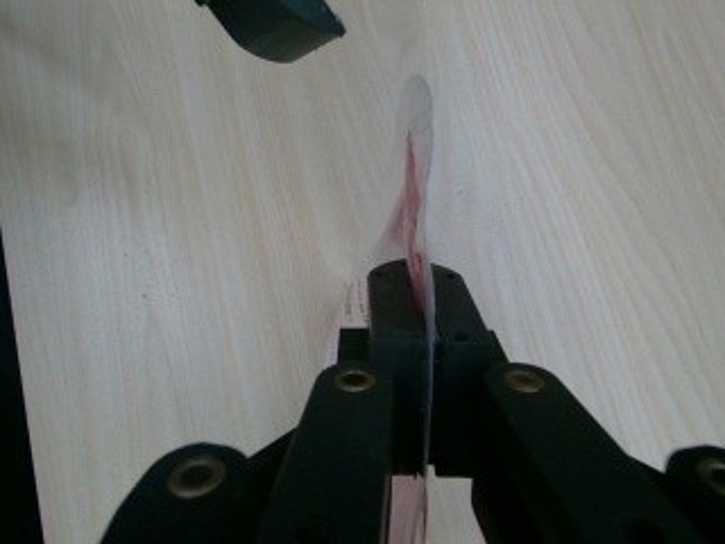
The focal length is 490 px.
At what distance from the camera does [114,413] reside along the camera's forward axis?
0.831 feet

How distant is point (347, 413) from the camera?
6.4 centimetres

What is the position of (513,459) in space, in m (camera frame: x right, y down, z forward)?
(0.019, 0.023, 0.061)

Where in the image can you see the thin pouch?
[411,159]

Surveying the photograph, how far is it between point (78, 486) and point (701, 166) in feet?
1.317

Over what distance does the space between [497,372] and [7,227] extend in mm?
287

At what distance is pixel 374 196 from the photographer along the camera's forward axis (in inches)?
11.23

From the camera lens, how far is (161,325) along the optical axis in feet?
0.861

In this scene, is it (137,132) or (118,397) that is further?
(137,132)

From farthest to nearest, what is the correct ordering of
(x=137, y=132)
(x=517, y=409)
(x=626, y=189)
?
(x=626, y=189), (x=137, y=132), (x=517, y=409)

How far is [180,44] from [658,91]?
300mm

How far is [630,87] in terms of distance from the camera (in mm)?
312

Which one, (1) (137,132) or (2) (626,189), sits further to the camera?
(2) (626,189)

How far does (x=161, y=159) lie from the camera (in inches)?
10.93

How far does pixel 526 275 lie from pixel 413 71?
0.141m

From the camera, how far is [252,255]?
0.273 meters

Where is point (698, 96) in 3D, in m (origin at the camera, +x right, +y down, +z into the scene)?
(0.219, -0.114, 0.315)

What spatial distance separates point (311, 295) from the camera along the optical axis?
27.2 centimetres
